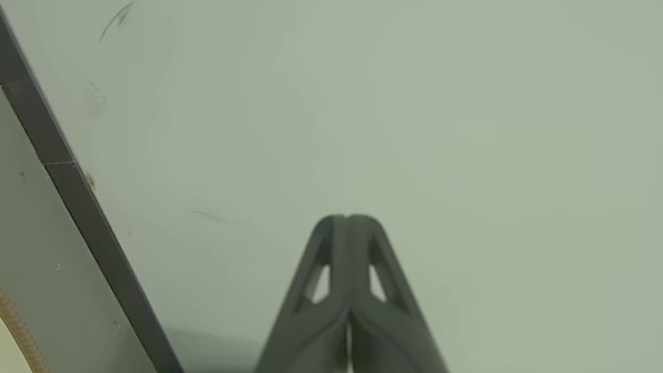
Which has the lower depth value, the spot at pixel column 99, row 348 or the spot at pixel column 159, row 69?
The spot at pixel column 159, row 69, by the look of it.
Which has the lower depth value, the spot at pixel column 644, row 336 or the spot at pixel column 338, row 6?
The spot at pixel column 338, row 6, by the look of it.
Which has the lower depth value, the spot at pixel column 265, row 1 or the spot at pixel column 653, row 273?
The spot at pixel column 265, row 1, by the look of it.
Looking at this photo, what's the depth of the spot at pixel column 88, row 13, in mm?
Its depth is about 543 millimeters.
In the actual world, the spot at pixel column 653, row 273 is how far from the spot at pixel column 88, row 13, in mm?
Estimated: 661 millimeters.
